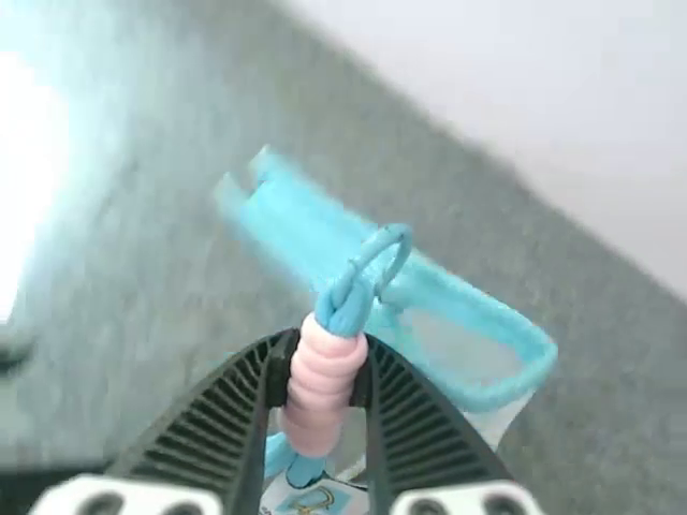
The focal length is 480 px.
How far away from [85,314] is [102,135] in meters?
0.155

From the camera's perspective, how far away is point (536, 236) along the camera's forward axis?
0.414 m

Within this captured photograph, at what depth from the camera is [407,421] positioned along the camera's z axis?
0.312 ft

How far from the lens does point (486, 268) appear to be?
396 mm

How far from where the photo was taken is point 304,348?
11.6 centimetres

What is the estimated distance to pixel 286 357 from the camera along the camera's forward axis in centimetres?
11.6

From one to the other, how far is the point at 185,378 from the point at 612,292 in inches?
13.36

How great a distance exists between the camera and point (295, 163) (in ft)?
1.366

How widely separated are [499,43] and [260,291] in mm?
264

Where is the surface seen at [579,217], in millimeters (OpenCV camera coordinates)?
(199, -36, 428)

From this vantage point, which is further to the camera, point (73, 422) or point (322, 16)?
point (322, 16)

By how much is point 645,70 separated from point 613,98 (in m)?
0.030

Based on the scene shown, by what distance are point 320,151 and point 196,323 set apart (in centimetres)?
17.9

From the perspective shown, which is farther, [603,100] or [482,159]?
[482,159]

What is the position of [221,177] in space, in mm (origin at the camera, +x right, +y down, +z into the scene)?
(-109, -67, 402)

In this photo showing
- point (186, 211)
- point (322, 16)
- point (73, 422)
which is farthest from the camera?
point (322, 16)

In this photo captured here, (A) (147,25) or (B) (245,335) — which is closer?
(B) (245,335)

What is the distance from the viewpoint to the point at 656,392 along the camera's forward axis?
14.46 inches

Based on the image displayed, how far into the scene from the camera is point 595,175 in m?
0.404

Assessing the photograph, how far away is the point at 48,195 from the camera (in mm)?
378

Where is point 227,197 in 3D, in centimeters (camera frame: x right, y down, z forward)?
(-10.3, -4.9, 39.5)

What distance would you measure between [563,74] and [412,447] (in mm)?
349

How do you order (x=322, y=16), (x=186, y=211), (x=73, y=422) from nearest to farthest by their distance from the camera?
(x=73, y=422)
(x=186, y=211)
(x=322, y=16)
